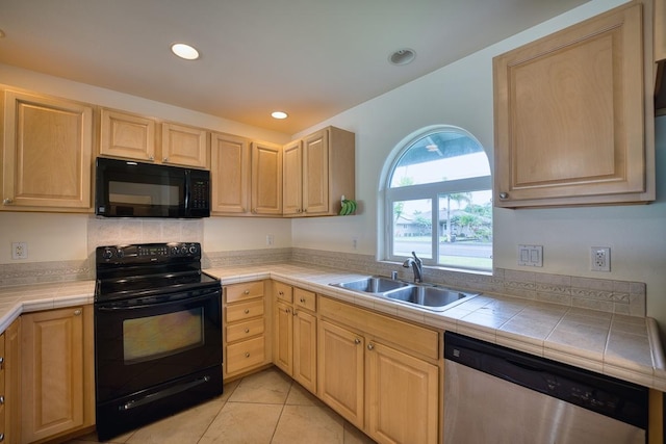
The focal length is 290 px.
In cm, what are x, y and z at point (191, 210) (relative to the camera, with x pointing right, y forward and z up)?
(-117, 238, 10)

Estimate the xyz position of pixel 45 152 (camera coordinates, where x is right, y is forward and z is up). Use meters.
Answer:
(-1.84, 1.83, 0.45)

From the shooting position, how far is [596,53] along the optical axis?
1.14 meters

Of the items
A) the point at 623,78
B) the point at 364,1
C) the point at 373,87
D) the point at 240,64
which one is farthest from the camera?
the point at 373,87

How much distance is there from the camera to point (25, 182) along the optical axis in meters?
1.77

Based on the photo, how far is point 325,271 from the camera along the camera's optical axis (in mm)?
2533

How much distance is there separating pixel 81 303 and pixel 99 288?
0.60 feet

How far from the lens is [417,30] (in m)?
1.59

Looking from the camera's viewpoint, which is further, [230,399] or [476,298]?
[230,399]

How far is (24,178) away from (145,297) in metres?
1.03

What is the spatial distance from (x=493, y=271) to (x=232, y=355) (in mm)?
2011

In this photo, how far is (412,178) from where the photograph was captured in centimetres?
229

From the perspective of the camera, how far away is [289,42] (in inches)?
66.0

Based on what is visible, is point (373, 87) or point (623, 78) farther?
point (373, 87)

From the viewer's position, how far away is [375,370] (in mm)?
1608

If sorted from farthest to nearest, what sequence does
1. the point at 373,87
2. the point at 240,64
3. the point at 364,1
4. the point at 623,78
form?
the point at 373,87, the point at 240,64, the point at 364,1, the point at 623,78

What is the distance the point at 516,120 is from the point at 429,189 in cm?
86

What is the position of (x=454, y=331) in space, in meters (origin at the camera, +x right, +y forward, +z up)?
(0.53, 1.25, -0.48)

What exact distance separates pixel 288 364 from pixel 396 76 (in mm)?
2375

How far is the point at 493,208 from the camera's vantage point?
1.73 metres

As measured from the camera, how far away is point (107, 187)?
79.1 inches

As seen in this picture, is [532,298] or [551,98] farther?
[532,298]

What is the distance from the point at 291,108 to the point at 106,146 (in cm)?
145
